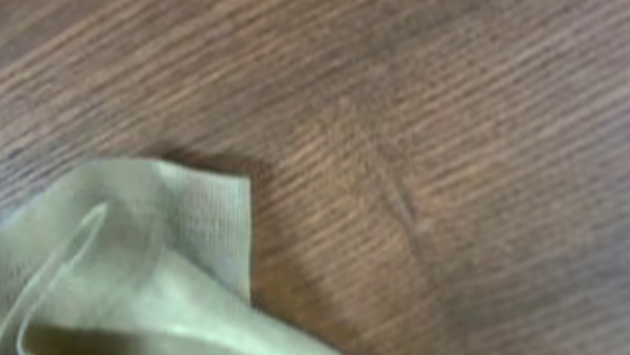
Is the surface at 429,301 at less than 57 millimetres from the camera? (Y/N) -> N
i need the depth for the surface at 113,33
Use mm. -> 140
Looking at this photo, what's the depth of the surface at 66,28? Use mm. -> 141
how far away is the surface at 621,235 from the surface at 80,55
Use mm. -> 120
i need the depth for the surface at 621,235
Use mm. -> 132
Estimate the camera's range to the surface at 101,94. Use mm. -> 140
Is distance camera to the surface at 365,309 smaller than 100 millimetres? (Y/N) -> N
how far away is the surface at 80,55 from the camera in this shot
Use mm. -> 141
